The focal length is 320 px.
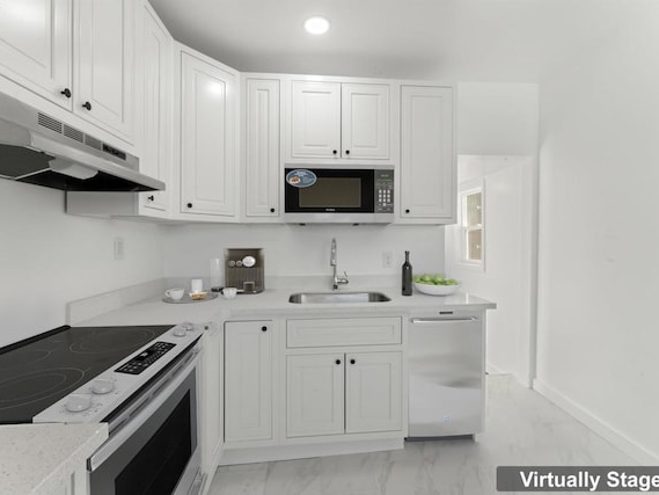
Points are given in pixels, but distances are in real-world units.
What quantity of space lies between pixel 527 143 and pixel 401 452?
2555 millimetres

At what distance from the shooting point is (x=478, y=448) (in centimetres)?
199

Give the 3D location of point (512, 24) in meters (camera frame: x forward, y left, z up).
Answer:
(1.93, -1.10, 1.34)

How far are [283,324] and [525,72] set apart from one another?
260cm

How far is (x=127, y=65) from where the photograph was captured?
4.64 feet

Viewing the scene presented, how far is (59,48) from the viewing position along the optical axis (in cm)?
103

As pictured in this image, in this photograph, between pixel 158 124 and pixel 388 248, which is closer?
pixel 158 124

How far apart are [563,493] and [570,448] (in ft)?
1.33

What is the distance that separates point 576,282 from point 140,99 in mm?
2925

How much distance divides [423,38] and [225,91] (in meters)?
1.30

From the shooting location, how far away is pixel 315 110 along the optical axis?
217 cm

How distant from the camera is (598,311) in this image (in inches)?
83.9

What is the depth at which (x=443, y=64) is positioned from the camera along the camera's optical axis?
2366mm

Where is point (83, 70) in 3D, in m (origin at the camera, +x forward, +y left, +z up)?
(1.14, 0.86, 0.62)

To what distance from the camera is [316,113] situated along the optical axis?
7.14ft

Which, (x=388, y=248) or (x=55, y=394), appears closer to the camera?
(x=55, y=394)

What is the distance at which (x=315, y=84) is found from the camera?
2.17 m

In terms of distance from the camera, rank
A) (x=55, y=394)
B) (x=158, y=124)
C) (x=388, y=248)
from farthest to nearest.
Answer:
1. (x=388, y=248)
2. (x=158, y=124)
3. (x=55, y=394)

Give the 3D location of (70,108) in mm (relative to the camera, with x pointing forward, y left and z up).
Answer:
(1078, 861, 462)

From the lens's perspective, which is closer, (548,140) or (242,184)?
(242,184)

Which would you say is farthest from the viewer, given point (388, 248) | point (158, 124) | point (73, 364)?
point (388, 248)

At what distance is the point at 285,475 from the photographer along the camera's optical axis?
1.78 metres

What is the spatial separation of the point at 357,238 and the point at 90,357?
72.4 inches
